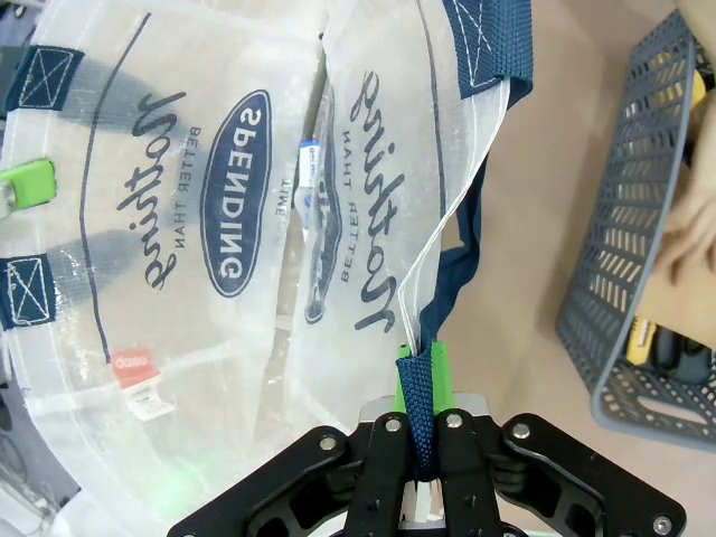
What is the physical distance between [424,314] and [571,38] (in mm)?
319

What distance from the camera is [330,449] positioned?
0.094m

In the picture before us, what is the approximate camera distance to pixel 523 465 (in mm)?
87

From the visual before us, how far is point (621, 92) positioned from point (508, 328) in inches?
9.30

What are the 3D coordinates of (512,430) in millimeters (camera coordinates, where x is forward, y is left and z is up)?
(93, -41, -38)

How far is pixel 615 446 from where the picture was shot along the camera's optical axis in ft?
1.049

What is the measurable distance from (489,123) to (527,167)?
0.730 feet

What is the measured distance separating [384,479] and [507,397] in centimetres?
28.9

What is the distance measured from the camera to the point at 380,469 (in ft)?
0.281

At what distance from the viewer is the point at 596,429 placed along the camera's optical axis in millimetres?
322

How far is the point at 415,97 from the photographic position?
14.9cm

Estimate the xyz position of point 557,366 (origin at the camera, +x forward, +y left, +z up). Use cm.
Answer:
(32.1, -18.0, -7.4)

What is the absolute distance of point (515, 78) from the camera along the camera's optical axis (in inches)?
4.21

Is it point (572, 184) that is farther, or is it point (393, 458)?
point (572, 184)

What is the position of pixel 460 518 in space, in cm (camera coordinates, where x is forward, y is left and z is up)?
(6.8, -2.1, -4.6)

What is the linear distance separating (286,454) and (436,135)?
11.1cm

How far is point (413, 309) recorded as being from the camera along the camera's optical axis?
5.15 inches

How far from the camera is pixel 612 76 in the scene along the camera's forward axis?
27.6cm

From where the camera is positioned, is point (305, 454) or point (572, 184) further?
point (572, 184)

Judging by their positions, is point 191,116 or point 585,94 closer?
point 191,116

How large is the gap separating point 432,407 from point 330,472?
0.035m

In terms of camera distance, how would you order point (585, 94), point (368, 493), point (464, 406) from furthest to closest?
point (585, 94), point (464, 406), point (368, 493)

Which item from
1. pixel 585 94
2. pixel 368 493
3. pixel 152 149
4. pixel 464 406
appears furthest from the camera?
pixel 585 94
